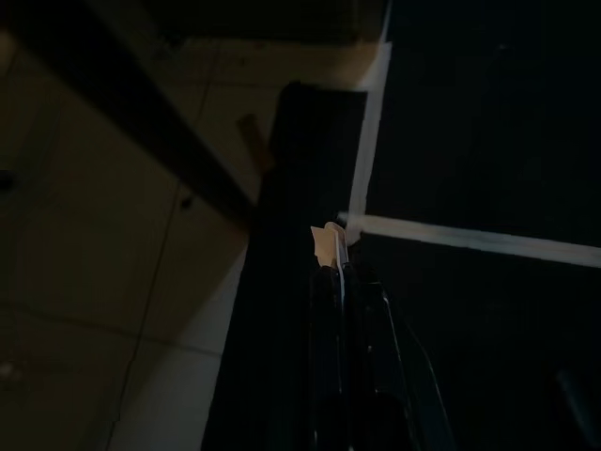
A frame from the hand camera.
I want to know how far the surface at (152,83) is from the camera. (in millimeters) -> 376 mm.
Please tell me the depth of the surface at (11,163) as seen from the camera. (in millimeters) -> Estimated at 923 mm.
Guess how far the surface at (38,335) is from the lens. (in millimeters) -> It's roughly 824 mm from the lens.
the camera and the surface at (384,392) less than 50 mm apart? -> Nope.
